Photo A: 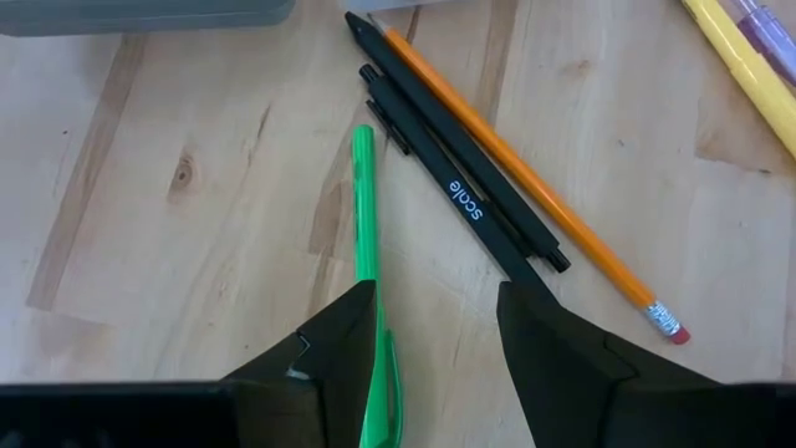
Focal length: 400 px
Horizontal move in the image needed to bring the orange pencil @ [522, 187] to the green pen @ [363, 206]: left.
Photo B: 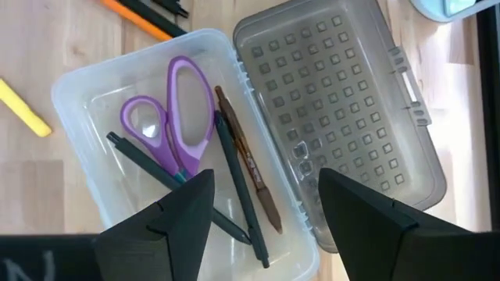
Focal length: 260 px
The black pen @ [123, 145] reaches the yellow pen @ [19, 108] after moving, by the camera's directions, 72 mm to the left, 28 mm up and 14 mm back.
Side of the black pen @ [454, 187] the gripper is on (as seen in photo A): left
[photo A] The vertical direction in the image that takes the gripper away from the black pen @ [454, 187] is down.
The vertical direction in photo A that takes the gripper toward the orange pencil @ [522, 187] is up.
